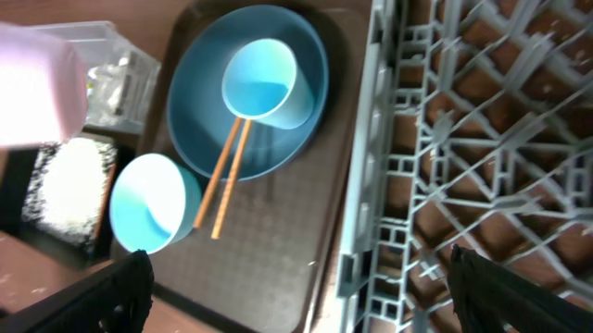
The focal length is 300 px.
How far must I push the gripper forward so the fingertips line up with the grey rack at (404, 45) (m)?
Approximately 0.25 m.
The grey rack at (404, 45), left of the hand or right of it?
Right for the grey rack at (404, 45).
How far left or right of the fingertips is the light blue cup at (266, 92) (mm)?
Roughly 32 mm to the left for the light blue cup at (266, 92).
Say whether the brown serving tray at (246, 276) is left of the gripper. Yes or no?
Yes
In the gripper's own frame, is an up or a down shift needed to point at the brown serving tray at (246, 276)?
In the gripper frame, the vertical direction toward the brown serving tray at (246, 276) is down.
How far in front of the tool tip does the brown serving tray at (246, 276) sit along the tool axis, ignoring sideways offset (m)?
Roughly 0.19 m.
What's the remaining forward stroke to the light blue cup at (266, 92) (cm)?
Something like 26 cm.
